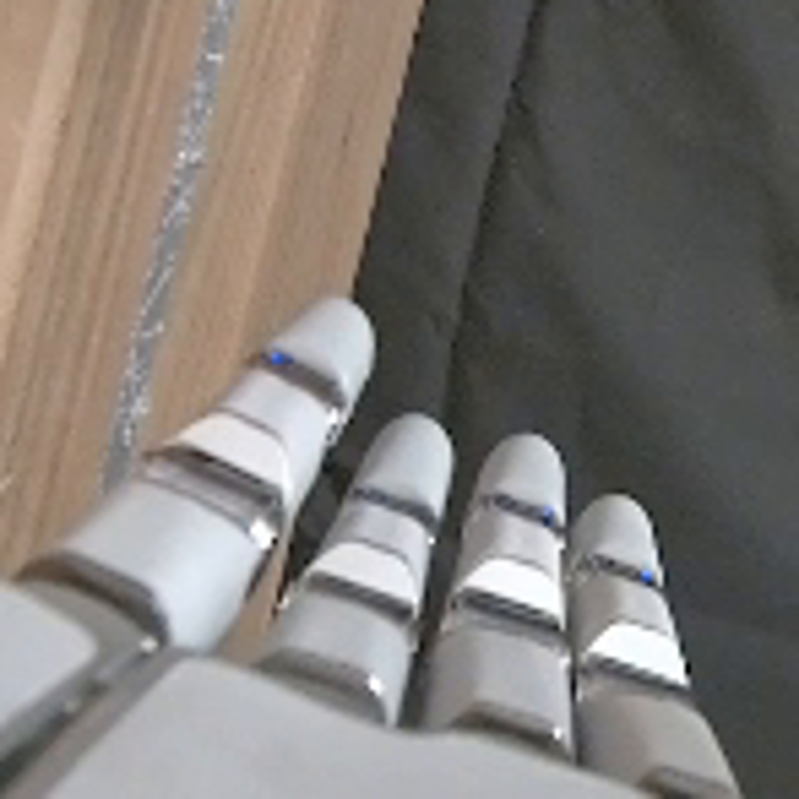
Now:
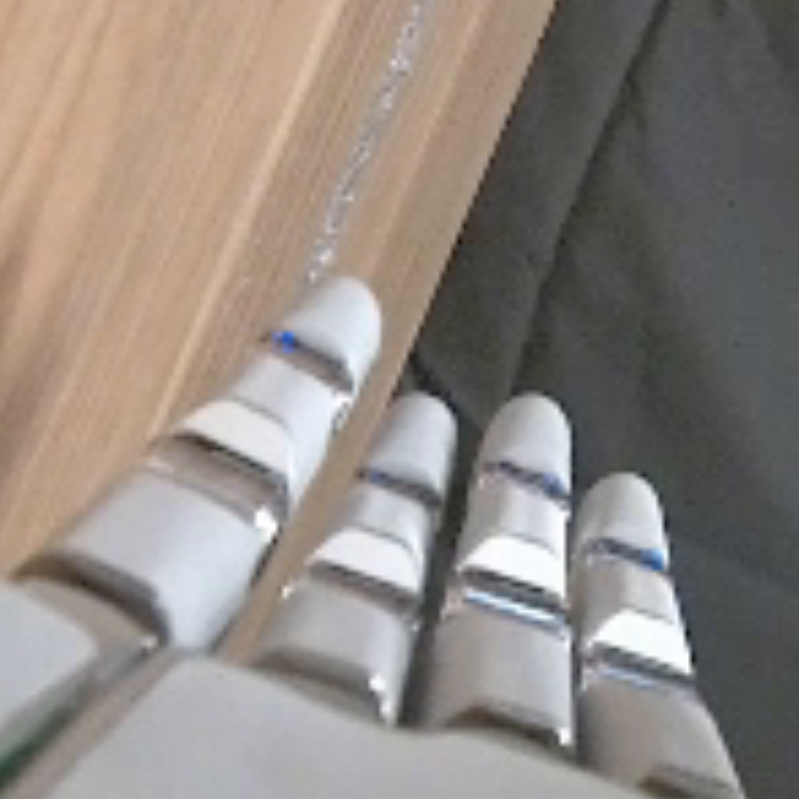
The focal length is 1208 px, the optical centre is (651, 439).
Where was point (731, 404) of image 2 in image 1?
[681, 438]
